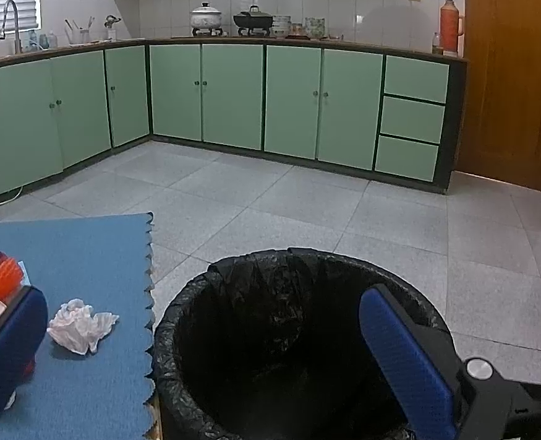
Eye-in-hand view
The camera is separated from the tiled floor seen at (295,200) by 6.3 feet.
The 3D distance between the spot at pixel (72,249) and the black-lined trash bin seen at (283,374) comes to 1.3 feet.
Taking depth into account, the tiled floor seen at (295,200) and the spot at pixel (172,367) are 5.3 feet apart.
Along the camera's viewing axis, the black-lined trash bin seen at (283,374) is 1.9 feet out.
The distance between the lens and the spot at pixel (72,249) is 1.8 feet.
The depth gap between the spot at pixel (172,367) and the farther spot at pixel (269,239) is 4.1 feet.
